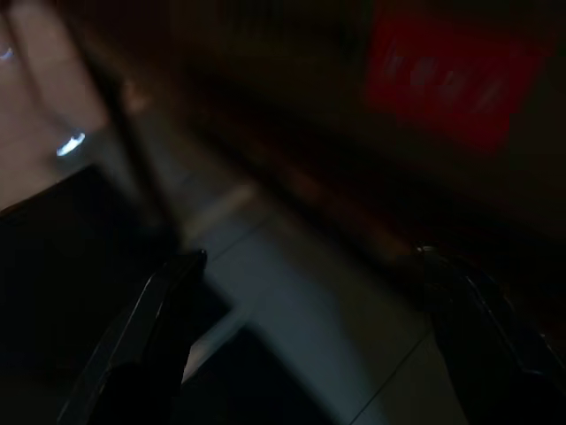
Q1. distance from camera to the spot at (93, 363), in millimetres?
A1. Roughly 65 millimetres

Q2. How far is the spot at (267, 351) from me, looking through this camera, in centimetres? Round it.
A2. Roughly 90 centimetres

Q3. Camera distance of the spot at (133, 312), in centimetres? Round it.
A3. Roughly 7 centimetres

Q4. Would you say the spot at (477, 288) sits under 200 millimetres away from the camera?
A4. Yep

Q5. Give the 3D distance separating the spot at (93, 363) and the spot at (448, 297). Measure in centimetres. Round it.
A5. Roughly 8 centimetres

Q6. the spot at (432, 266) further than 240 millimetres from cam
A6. Nope

